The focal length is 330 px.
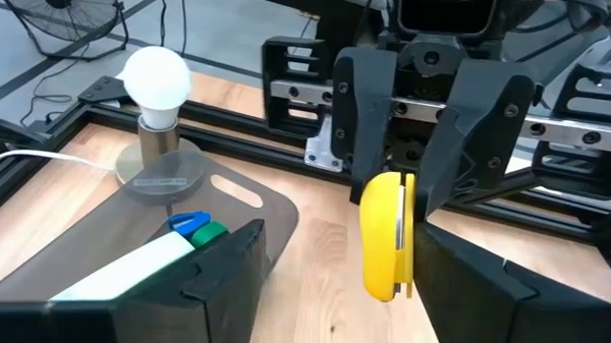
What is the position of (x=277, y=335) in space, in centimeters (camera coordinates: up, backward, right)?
(-14.3, -28.5, -2.4)

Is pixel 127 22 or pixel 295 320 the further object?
pixel 127 22

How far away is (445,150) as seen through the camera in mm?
114

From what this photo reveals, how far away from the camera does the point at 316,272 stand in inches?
13.27

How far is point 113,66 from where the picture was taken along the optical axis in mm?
1923

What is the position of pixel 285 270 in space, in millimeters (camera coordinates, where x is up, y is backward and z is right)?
(-99, -331, -20)

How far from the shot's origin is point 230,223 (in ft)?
1.049

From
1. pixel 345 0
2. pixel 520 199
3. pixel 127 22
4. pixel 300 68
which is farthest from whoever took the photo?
pixel 127 22

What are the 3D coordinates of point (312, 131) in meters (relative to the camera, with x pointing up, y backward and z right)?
(0.025, -0.206, 0.004)

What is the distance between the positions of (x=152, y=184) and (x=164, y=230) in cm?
4.8

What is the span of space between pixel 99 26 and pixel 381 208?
2356 mm

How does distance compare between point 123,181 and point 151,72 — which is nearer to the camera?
point 151,72

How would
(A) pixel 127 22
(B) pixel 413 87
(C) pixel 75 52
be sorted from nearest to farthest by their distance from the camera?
(B) pixel 413 87 < (C) pixel 75 52 < (A) pixel 127 22

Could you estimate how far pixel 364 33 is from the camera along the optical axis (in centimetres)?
59.3

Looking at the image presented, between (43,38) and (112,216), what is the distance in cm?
237.9

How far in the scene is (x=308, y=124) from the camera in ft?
0.671

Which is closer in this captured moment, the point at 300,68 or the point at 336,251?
the point at 300,68

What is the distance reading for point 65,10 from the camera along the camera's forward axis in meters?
1.807

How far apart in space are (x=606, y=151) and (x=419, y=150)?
8.1cm

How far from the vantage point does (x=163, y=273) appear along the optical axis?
0.809ft

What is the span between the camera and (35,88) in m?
1.673

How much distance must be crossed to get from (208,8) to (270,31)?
1.808ft

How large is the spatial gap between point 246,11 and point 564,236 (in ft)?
9.251
